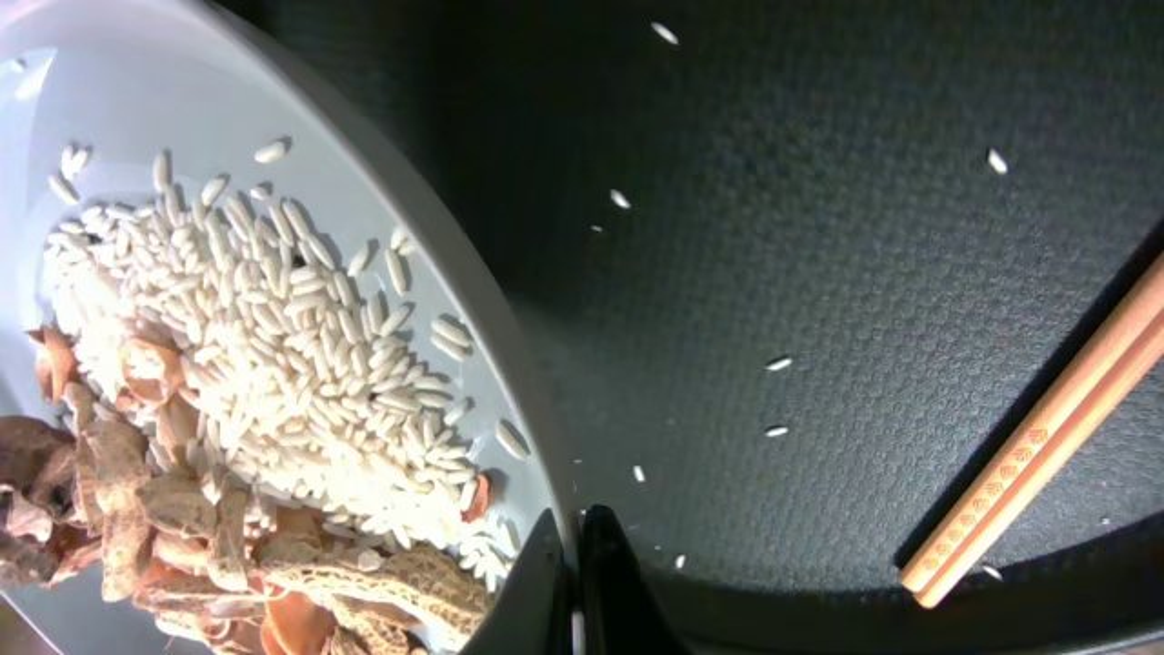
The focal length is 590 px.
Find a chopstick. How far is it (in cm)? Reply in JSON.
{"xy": [1113, 362], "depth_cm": 16.2}
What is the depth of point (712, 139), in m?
0.168
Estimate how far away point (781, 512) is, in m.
0.213
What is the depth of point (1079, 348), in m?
0.164
